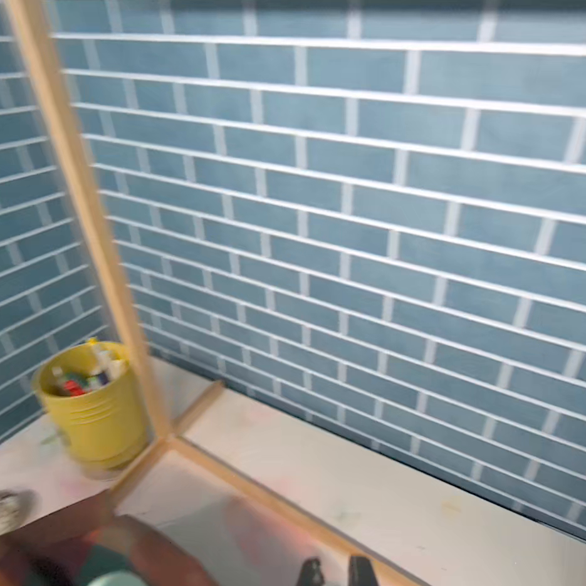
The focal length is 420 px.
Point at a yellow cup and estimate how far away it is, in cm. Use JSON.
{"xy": [101, 418], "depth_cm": 56.2}
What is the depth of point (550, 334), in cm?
46.5
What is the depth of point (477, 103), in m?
0.40
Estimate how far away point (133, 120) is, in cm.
60.0
